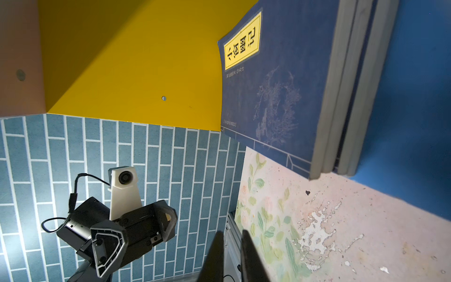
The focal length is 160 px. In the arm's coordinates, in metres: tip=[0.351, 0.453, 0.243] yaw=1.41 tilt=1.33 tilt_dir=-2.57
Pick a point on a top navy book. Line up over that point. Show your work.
Top navy book: at (276, 49)
Spot straight below the gripper: (425, 223)
Offset right in the image ≈ 0.027 m (as if seen from straight overhead; perspective puts the point's pixel left of the landing spot)
Offset up in the image ≈ 0.123 m
Image right, in the arm's axes = (cos(yaw), sin(yaw)) = (cos(1.41), sin(1.41)) = (0.160, 0.987)
Image up, in the arm's axes = (-sin(yaw), cos(yaw)) = (-0.987, 0.160)
Move = offset right · image right + offset up · image up = 0.027 · (0.160, 0.987) + 0.123 · (-0.987, 0.160) = (-0.117, 0.046) m
New position = tip + move = (0.351, 0.453) + (-0.117, 0.046) = (0.234, 0.499) m
Length of the move = √((-0.117)² + 0.046²) = 0.126 m
Lined up already (within 0.02 m)? 0.126 ≥ 0.02, so no
